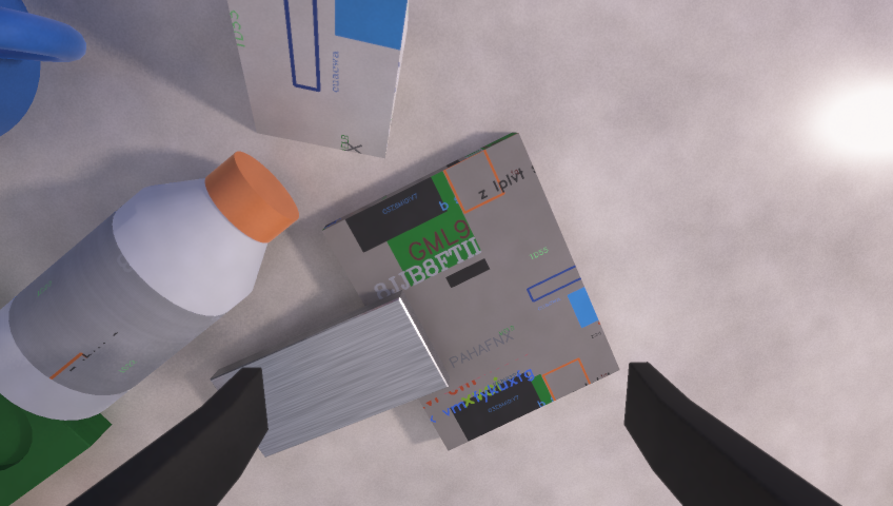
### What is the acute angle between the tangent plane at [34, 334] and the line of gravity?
70°.

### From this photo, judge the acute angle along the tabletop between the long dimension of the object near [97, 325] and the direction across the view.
38°.

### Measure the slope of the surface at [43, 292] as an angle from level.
44°.

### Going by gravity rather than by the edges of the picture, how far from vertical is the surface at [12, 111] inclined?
1°.

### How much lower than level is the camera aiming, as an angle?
74°.

